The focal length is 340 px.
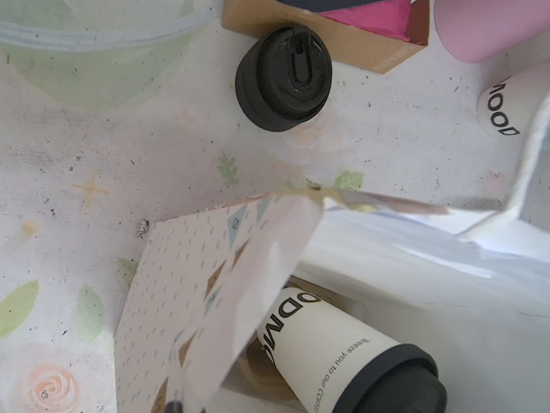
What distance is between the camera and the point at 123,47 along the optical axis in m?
0.321

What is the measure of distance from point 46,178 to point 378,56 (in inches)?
14.51

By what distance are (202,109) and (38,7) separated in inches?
6.98

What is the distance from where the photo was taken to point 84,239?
0.284 meters

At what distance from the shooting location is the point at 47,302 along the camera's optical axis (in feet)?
0.865

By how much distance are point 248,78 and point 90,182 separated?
181 mm

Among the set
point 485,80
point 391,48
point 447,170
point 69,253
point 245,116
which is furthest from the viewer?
point 485,80

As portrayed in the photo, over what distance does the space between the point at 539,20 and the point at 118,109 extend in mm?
456

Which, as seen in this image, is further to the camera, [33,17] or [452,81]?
[452,81]

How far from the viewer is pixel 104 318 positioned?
28.6 centimetres

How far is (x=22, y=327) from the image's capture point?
252mm

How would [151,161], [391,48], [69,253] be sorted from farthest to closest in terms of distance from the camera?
[391,48], [151,161], [69,253]

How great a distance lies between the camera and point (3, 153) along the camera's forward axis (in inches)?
10.20

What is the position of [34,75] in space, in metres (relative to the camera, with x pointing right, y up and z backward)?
(-0.219, 0.114, -0.278)

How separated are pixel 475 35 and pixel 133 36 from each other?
1.335ft

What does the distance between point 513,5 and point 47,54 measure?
492 mm

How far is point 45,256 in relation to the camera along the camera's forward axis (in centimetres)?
26.7

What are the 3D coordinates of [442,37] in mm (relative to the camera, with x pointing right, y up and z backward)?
(198, 197, -514)

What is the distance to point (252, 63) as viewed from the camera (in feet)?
1.143

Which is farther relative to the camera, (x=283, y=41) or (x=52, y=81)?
(x=283, y=41)

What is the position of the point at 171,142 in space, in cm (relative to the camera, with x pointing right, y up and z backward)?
(-10.4, 6.0, -33.3)

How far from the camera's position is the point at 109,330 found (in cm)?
28.7

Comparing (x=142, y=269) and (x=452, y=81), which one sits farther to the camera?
(x=452, y=81)
